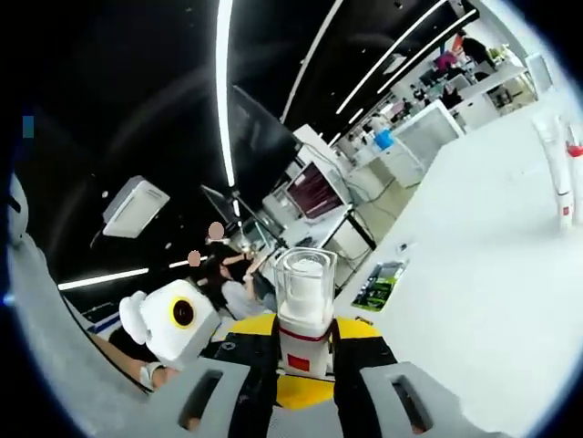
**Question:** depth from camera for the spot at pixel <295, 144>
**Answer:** 0.581 m

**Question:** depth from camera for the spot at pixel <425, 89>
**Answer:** 3.495 m

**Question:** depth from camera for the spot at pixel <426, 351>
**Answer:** 0.201 m

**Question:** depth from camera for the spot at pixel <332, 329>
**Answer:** 0.095 m

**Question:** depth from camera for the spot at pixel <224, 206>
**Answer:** 1.435 m

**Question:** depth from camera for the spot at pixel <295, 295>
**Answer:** 0.086 m

